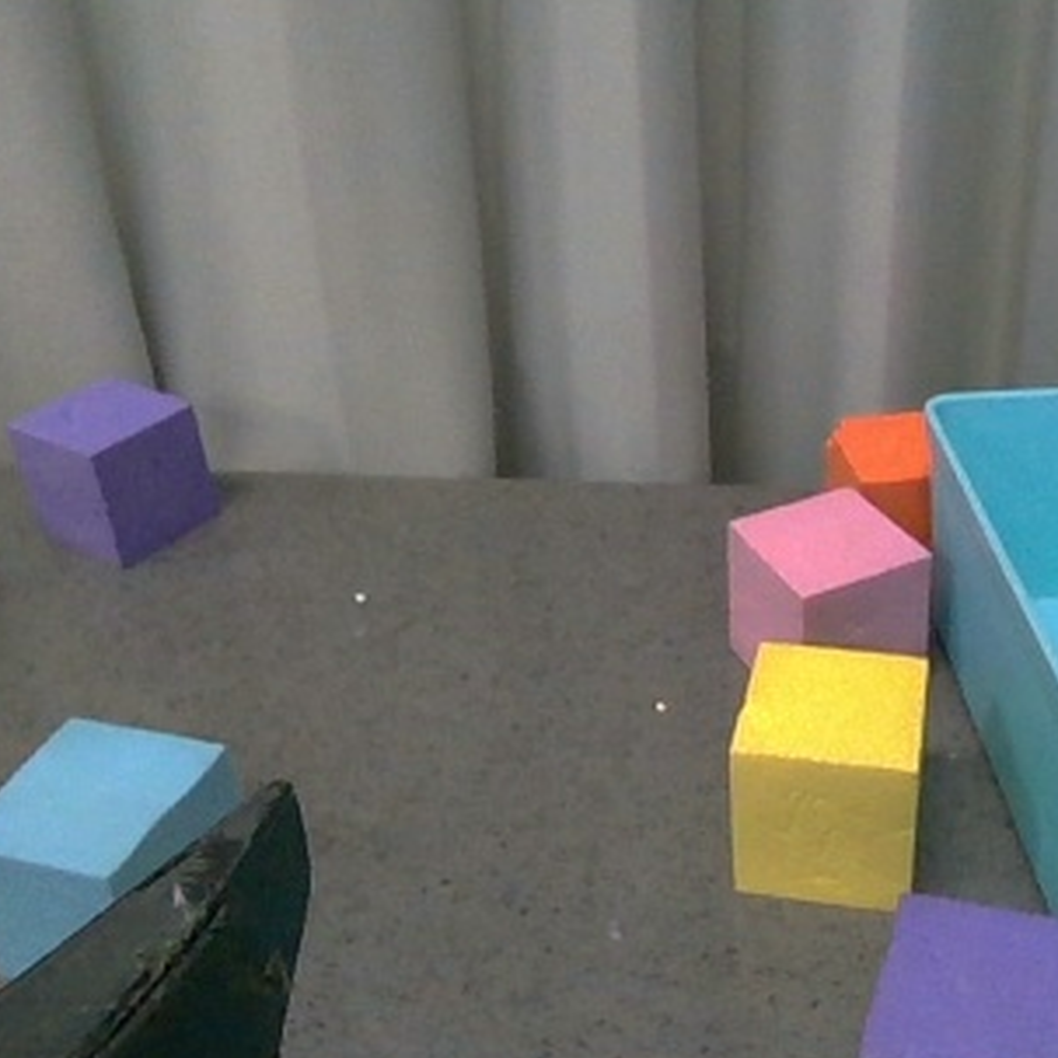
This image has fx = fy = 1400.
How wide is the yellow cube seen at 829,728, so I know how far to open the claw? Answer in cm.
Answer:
5.8 centimetres
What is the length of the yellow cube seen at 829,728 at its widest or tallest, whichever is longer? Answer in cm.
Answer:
8.2 centimetres
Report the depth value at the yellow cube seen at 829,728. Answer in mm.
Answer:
437 millimetres
